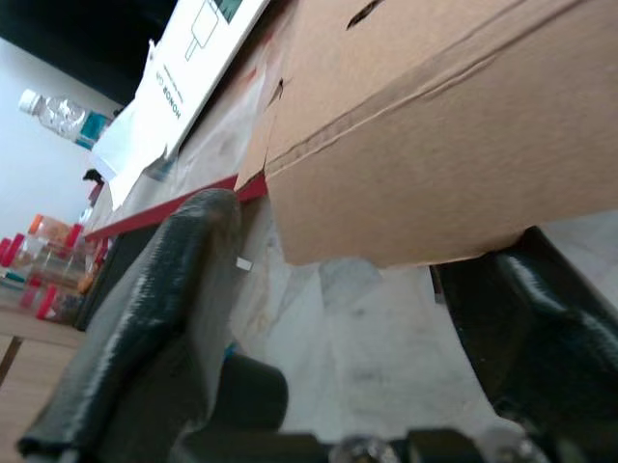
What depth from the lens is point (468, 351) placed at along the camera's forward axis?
0.076 meters

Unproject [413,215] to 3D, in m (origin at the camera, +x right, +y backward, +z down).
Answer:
(0.018, -0.067, -0.003)

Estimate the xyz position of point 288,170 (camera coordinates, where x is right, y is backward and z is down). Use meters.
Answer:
(-0.004, -0.087, -0.013)

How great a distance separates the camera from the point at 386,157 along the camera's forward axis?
6.7cm

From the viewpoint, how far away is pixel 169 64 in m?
0.287

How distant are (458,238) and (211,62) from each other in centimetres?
23.0

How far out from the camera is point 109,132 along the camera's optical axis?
0.322m

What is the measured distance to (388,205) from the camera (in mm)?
69

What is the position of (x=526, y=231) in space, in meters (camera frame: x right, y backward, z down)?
(0.036, -0.064, 0.000)

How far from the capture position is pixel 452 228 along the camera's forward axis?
64mm

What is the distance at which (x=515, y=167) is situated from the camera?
0.056 meters

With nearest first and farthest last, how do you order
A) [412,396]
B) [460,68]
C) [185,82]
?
[460,68]
[185,82]
[412,396]

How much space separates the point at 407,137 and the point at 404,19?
2.8 centimetres

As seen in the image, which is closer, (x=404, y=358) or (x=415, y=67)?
(x=415, y=67)

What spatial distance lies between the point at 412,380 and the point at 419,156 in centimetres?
90.8

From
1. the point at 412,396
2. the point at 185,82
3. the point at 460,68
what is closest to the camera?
the point at 460,68

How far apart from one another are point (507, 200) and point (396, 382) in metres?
0.926

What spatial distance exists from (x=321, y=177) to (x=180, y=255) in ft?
0.105

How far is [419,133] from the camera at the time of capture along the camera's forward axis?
0.062m

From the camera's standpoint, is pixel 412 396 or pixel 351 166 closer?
pixel 351 166

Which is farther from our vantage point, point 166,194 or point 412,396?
point 412,396

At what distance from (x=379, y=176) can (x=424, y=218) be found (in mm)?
11

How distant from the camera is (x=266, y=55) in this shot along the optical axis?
0.222 metres
